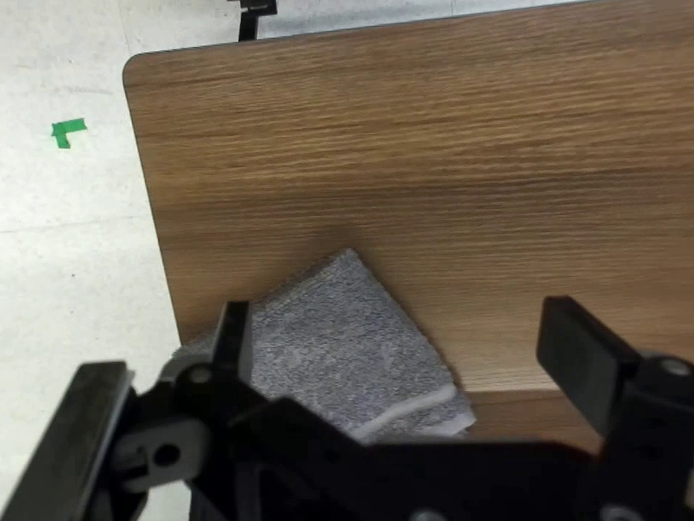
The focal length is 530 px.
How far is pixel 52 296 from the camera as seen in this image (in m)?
1.149

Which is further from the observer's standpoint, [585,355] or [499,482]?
[585,355]

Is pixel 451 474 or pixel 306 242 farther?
pixel 306 242

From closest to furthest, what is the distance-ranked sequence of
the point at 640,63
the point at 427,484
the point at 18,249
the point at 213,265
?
the point at 427,484
the point at 640,63
the point at 213,265
the point at 18,249

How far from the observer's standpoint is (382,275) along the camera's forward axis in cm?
39.8

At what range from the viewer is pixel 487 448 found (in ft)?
0.315

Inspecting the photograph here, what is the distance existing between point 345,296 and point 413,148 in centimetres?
11.3

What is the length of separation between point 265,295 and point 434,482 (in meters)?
0.336

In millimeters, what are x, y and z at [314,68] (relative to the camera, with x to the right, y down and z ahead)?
(-21, -123, 343)

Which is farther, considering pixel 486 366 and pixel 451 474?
pixel 486 366

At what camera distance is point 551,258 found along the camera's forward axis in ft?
1.287

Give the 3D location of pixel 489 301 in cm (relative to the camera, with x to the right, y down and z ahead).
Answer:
(10.5, 3.0, 40.5)

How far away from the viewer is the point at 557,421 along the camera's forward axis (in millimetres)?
444

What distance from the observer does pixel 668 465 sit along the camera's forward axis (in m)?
0.084

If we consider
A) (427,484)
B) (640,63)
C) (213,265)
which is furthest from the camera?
(213,265)

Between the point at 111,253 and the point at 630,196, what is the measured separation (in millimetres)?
1011

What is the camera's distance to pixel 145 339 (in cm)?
119.7

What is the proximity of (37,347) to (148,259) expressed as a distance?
14.55 inches

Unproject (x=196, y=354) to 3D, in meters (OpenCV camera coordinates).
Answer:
(-0.116, 0.072, 0.405)

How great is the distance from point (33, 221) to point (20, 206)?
1.56 inches

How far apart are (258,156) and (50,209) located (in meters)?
0.902

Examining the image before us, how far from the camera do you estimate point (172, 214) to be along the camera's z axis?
38.3 centimetres

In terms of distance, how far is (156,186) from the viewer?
1.227 ft
